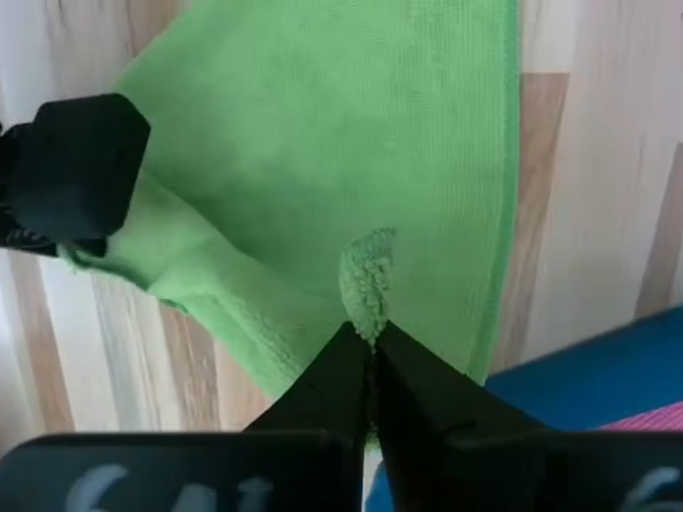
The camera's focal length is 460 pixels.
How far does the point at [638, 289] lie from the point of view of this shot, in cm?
It's roughly 21 centimetres from the lens.
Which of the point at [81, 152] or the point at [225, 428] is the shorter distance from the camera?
Pretty sure it's the point at [81, 152].
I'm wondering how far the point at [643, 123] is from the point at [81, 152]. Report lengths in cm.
Looks like 22 centimetres.
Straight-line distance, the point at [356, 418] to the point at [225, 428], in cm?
Estimated: 27 centimetres.
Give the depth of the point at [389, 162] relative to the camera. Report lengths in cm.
Roughly 22 centimetres from the viewpoint.
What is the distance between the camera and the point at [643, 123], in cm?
Roughly 19 centimetres from the viewpoint.
